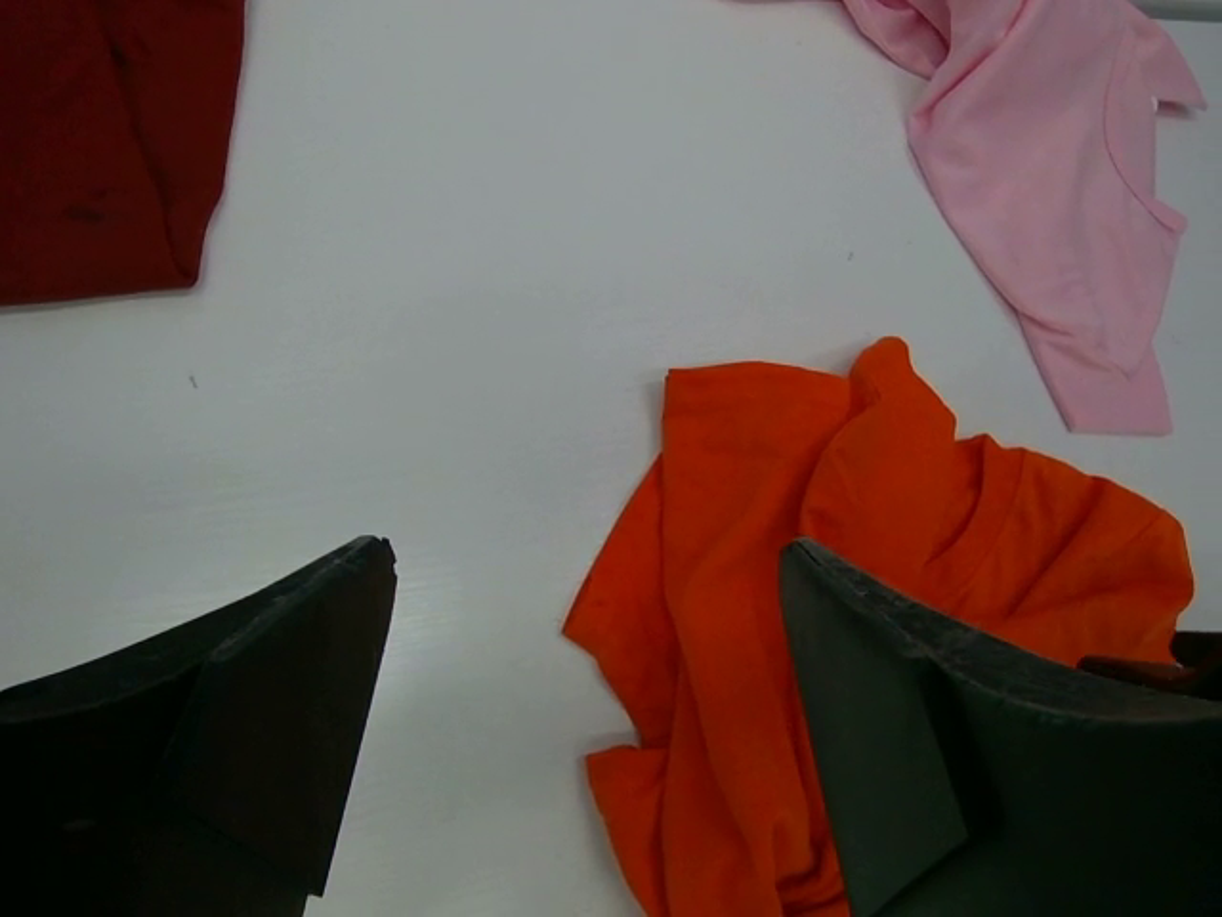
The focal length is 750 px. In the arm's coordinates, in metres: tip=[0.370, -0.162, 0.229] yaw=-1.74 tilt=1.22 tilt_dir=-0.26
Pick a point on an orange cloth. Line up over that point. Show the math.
Orange cloth: at (1016, 543)
Where the gripper would land: (504, 647)
Offset right in the image ≈ 0.280 m
Offset up in the image ≈ 0.057 m
Image right, in the arm's axes = (cos(yaw), sin(yaw)) = (cos(-1.74), sin(-1.74)) = (-0.168, -0.986)
Image up, in the arm's axes = (-sin(yaw), cos(yaw)) = (0.986, -0.168)
Move = offset right * image right + offset up * image up = 0.280 * (-0.168, -0.986) + 0.057 * (0.986, -0.168) = (0.009, -0.286) m
New position = tip + move = (0.370, -0.162) + (0.009, -0.286) = (0.379, -0.448) m
Distance to move = sqrt(0.009^2 + (-0.286)^2) = 0.286 m
Lined up before moving (within 0.02 m)? 0.286 >= 0.02, so no
